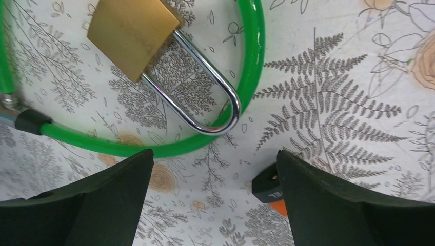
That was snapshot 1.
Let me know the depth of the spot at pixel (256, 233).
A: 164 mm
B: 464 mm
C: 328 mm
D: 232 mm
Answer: D
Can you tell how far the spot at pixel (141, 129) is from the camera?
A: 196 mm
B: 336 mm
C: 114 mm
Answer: A
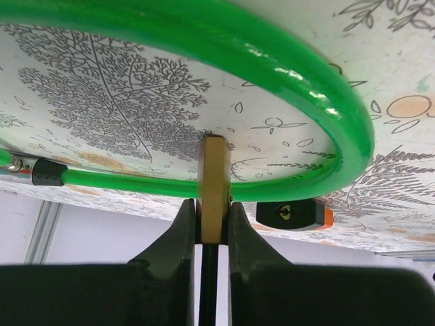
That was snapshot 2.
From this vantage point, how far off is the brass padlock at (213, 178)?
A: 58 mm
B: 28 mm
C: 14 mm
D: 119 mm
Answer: D
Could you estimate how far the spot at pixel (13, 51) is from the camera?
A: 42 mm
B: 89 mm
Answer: B
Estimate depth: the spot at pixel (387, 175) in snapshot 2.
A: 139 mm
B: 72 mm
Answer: A
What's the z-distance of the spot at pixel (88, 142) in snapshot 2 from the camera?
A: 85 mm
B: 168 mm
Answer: B
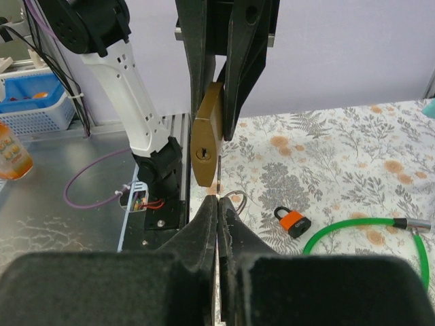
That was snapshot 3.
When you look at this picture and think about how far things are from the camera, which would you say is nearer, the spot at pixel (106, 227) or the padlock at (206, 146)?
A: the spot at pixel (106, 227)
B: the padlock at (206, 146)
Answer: B
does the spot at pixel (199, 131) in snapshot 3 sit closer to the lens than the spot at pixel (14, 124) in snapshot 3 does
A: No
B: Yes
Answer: B
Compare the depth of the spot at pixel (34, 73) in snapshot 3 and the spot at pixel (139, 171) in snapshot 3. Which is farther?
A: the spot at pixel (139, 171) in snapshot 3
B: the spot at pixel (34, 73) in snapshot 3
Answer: B
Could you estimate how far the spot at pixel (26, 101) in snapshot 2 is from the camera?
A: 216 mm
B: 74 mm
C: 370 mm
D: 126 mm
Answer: D
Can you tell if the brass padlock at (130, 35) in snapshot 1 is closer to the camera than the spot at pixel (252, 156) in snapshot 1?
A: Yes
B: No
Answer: A
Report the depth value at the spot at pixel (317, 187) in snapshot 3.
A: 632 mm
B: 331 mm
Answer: A
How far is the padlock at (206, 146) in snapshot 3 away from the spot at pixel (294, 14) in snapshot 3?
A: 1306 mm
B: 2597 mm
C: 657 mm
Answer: C
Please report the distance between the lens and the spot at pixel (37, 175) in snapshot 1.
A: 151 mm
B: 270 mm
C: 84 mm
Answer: B
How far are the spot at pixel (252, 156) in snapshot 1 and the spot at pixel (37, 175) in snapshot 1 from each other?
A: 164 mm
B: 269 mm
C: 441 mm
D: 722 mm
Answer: B
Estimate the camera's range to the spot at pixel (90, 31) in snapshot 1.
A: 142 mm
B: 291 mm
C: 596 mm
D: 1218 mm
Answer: A
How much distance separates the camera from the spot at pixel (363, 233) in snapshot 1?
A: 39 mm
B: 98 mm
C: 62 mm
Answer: C
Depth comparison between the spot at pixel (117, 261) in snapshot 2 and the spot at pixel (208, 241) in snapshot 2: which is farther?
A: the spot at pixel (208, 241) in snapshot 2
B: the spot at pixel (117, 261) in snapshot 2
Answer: B
